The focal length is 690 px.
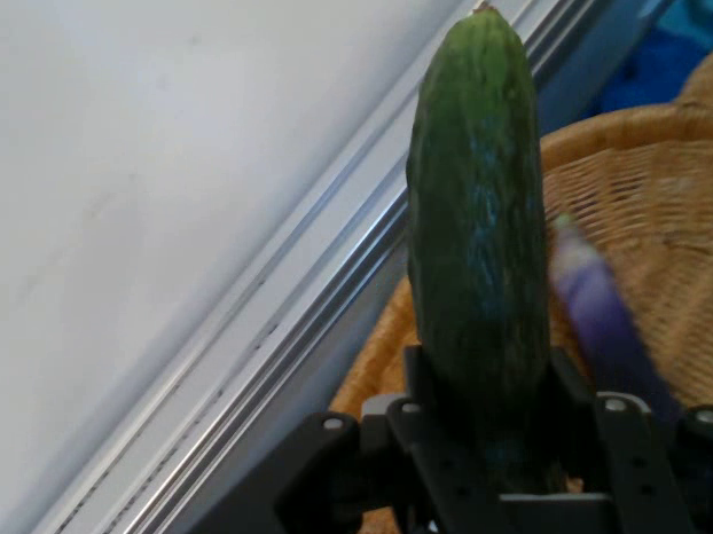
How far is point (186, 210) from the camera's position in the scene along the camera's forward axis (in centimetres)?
45.6

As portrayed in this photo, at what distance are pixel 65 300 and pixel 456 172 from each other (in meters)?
0.367

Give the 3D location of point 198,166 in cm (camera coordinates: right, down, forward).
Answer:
(-10.1, -6.4, 44.5)

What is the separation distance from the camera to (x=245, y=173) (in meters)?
0.468

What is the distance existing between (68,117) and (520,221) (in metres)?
0.318

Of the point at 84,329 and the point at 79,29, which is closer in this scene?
the point at 79,29

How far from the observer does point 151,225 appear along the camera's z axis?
447mm

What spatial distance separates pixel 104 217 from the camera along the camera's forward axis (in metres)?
0.426

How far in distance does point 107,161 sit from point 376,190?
16.9 cm

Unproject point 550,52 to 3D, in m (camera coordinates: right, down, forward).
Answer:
(0.126, -0.140, 0.452)

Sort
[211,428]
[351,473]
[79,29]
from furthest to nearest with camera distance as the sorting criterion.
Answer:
[211,428], [79,29], [351,473]

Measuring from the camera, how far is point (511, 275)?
5.56 inches

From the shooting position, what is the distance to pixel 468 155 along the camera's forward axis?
0.443 feet

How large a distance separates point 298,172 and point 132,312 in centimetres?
14.9

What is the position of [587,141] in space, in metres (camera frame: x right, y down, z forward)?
(0.140, -0.076, 0.423)

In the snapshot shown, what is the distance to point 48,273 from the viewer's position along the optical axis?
42.5cm

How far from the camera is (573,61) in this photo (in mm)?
462

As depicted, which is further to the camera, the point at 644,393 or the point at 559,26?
the point at 559,26

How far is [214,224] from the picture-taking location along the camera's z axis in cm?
47.4

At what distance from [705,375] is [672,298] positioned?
4.4cm

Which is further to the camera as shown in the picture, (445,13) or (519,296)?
(445,13)

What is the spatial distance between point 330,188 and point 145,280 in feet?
0.463

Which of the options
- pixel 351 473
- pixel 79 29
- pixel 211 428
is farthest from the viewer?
pixel 211 428
